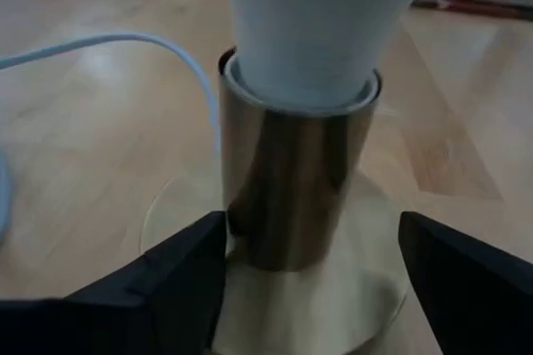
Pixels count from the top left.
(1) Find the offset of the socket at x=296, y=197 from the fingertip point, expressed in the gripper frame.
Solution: Left: 0.006 m, up: 0.014 m and back: 0.009 m.
